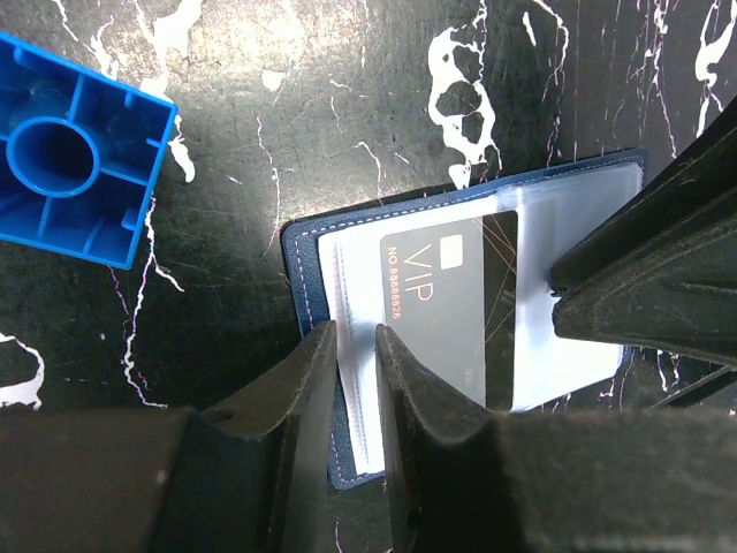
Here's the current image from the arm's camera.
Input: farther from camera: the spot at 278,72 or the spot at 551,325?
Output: When the spot at 278,72 and the spot at 551,325 are compared by camera distance, the farther is the spot at 551,325.
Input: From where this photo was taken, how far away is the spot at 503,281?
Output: The picture puts the spot at 503,281 at a depth of 0.168 m.
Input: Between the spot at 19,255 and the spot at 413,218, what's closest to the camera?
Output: Weighing the spot at 19,255 against the spot at 413,218 for camera distance, the nearer is the spot at 19,255.
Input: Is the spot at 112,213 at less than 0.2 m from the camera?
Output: Yes
